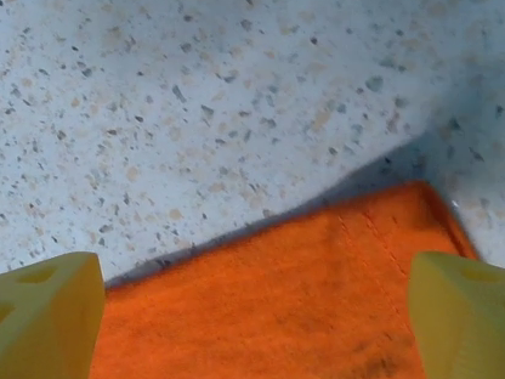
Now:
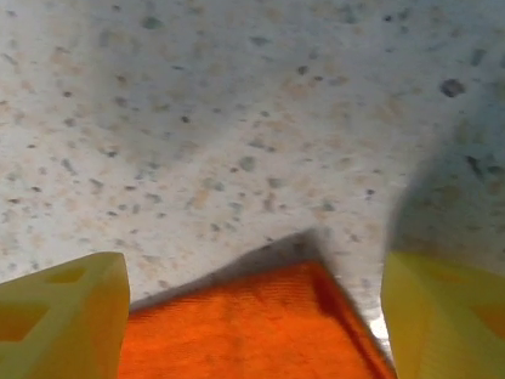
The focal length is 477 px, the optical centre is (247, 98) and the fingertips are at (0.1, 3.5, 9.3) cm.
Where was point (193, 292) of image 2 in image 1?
[295, 217]
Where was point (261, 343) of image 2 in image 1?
[364, 263]
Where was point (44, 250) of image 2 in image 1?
[136, 184]
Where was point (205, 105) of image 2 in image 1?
[338, 25]
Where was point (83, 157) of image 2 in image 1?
[197, 83]
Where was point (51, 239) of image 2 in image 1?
[146, 171]
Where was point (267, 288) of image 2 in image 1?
[378, 206]
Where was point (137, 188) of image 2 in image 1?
[252, 114]
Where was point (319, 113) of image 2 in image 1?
[457, 31]
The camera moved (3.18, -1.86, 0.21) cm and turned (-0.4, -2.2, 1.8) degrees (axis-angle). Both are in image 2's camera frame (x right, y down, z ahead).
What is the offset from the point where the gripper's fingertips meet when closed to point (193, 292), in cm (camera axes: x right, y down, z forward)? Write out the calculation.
In image 1: (295, 217)
Lens distortion: small
Corrected for the turn = (295, 217) rotated by (0.4, 2.2, -1.8) degrees = (317, 212)
Disparity in x = 317 − 193 = 124 px
Pixels from centre = 317 − 247 = 70 px
Depth = (focal length × move right − pixels from centre × move ahead) / disparity = (477 × 3.18 − 70 × 0.21) / 124 = (1516.86 − 14.7) / 124 = 1502.16 / 124 = 12.1 cm
Right of the camera = (x − centre x) × depth / focal length = (193 − 247) × 12.1 / 477 = -1.4 cm
Down from the camera = (y − centre y) × depth / focal length = (292 − 98) × 12.1 / 477 = 4.9 cm
From the fingertips = (right, down, depth) − fingertips = (-1.4, 4.9, 12.1) − (0.1, 3.5, 9.3) = (-1.5, 1.4, 2.8) cm
Between the fingers? no
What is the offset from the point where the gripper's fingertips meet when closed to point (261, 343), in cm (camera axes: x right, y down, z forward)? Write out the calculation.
In image 1: (364, 263)
Lens distortion: small
Corrected for the turn = (364, 263) rotated by (0.4, 2.2, -1.8) degrees = (388, 257)
Disparity in x = 388 − 261 = 127 px
Pixels from centre = 388 − 247 = 141 px
Depth = (focal length × move right − pixels from centre × move ahead) / disparity = (477 × 3.18 − 141 × 0.21) / 127 = (1516.86 − 29.61) / 127 = 1487.25 / 127 = 11.7 cm
Right of the camera = (x − centre x) × depth / focal length = (261 − 247) × 11.7 / 477 = 0.3 cm
Down from the camera = (y − centre y) × depth / focal length = (343 − 98) × 11.7 / 477 = 6.0 cm
From the fingertips = (right, down, depth) − fingertips = (0.3, 6.0, 11.7) − (0.1, 3.5, 9.3) = (0.2, 2.5, 2.4) cm
Between the fingers? no
